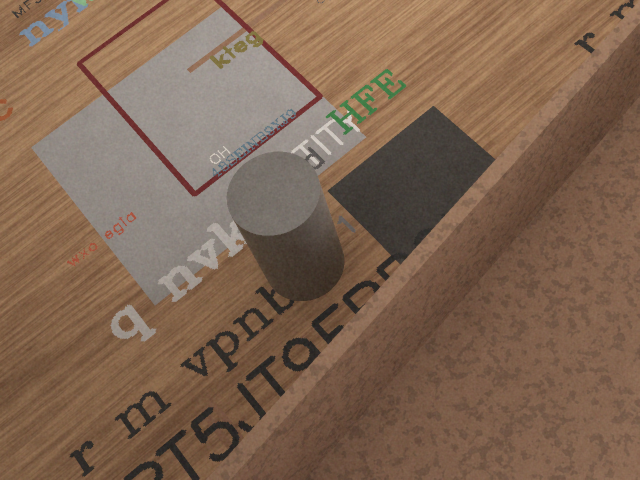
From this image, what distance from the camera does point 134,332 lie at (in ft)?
1.266

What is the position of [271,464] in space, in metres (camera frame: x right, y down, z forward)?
(-0.017, 0.077, 0.296)

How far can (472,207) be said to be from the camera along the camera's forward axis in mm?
300

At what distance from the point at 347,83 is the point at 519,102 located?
0.084m

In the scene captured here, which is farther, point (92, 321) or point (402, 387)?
point (92, 321)

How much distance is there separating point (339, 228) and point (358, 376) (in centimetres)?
9.6

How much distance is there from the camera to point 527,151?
309 millimetres

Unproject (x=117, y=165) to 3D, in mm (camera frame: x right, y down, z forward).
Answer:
(-101, -37, 427)

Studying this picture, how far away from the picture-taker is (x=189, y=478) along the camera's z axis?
35.3 centimetres

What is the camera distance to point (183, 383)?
0.372 metres

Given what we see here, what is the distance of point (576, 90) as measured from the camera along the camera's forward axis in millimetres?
313

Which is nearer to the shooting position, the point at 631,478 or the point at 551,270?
the point at 631,478

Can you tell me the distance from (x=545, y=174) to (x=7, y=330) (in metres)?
0.251

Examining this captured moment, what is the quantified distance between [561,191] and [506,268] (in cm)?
4.4

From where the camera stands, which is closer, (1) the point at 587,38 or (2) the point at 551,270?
(2) the point at 551,270

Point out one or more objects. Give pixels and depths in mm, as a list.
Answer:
- cylinder (287, 224): 320 mm

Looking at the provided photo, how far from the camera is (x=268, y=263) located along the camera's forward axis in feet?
1.137

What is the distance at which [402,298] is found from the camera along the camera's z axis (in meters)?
0.298
